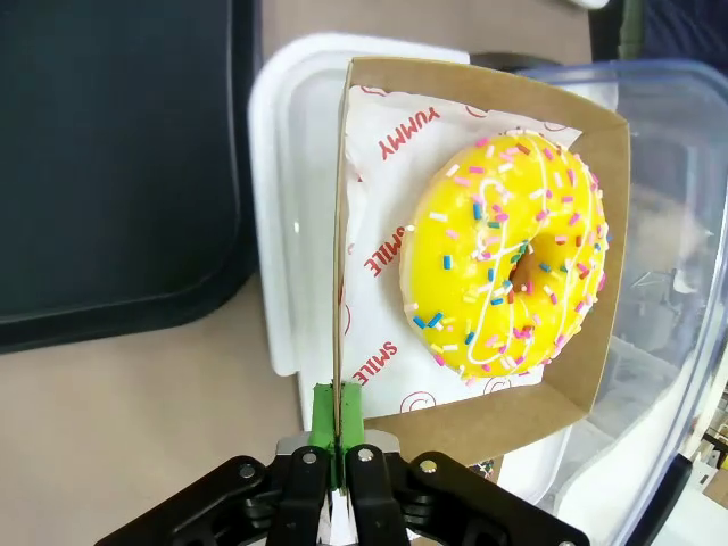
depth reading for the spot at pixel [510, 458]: 15.4 in
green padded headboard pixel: Not visible
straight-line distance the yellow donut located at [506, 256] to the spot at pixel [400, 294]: 1.7 in
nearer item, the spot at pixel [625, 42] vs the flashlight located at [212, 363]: Not found
